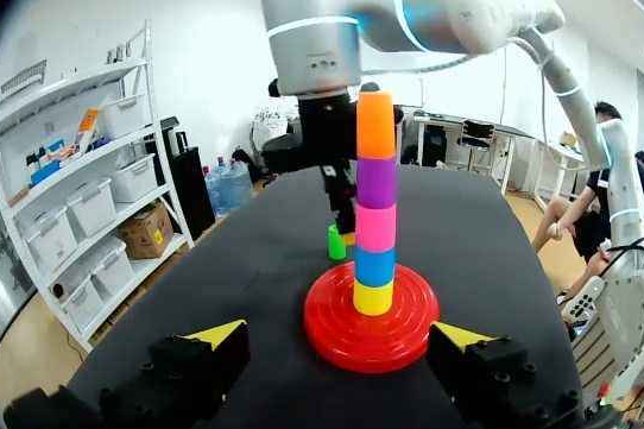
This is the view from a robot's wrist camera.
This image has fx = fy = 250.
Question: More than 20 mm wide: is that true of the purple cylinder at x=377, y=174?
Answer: Yes.

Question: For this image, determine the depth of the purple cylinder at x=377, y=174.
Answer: Maybe 19.7 cm.

